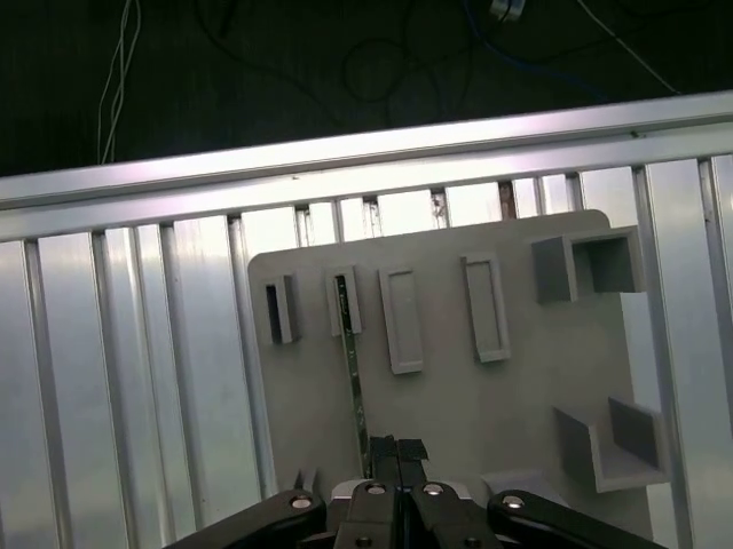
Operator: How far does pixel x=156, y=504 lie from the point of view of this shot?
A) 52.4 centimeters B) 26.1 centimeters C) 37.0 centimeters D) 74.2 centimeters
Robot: B)
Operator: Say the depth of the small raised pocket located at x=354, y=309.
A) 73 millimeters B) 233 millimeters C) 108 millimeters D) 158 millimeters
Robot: B)
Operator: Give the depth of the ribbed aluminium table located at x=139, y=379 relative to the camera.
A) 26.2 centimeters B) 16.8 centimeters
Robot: A)
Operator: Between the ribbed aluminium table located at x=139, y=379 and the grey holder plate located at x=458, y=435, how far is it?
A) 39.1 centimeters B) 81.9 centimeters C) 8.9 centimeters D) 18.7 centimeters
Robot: D)
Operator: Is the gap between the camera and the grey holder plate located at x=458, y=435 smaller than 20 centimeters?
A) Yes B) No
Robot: B)
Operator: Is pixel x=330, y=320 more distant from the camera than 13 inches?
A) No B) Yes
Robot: A)
